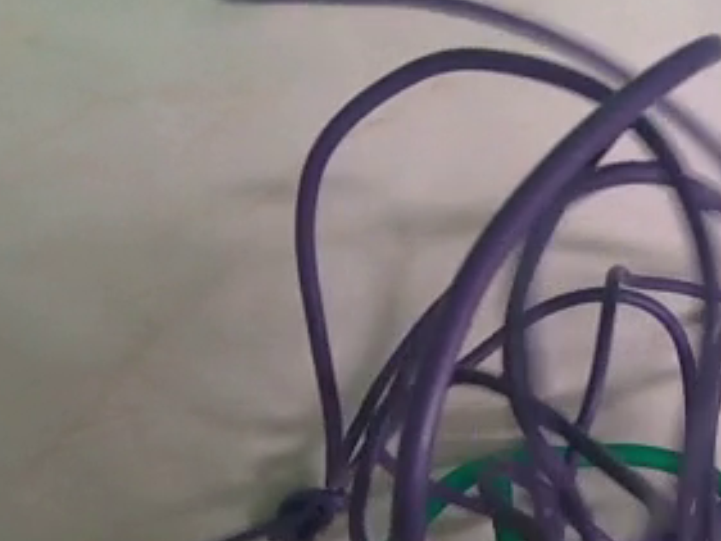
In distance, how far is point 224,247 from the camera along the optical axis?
0.124 m

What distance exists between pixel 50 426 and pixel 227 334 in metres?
0.023

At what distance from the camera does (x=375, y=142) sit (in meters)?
0.133

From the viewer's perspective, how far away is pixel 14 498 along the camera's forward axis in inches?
4.40

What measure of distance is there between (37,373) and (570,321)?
7.2 centimetres

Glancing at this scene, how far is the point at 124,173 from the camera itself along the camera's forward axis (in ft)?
0.395

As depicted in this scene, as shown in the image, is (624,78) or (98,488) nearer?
(98,488)

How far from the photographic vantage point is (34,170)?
0.382 ft

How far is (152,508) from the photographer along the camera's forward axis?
0.117 meters

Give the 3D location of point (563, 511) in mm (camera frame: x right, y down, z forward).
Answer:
(26, 31, 130)

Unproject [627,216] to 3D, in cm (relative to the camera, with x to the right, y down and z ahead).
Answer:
(3.9, -0.8, 14.8)

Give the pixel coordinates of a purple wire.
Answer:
(455, 344)

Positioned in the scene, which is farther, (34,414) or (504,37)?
(504,37)

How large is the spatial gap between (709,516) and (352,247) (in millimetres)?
60

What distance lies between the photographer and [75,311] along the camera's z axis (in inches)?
4.58

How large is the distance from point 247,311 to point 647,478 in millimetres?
64

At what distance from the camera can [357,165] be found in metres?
0.132

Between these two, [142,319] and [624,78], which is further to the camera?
[624,78]
